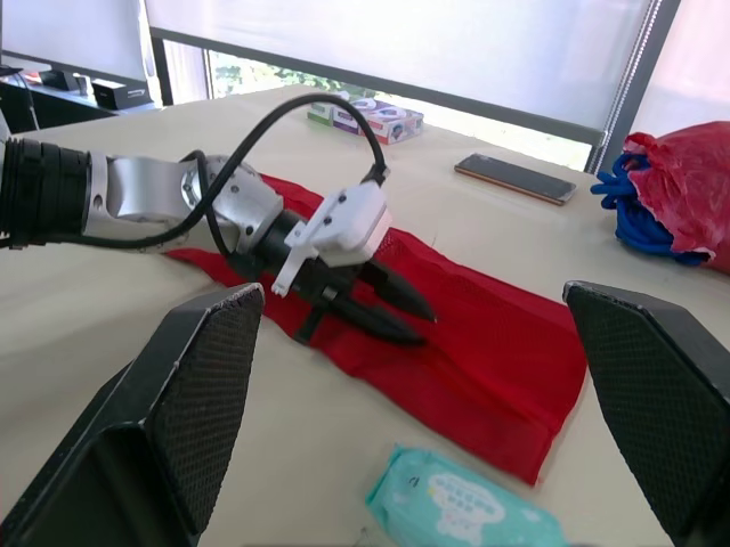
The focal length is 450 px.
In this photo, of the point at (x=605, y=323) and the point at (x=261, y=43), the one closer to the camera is the point at (x=605, y=323).
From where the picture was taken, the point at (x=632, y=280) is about 42.7cm away.
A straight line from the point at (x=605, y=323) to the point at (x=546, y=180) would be 57.3cm long.
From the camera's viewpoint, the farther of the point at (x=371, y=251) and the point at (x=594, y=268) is the point at (x=594, y=268).
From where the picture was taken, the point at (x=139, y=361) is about 6.6cm away.
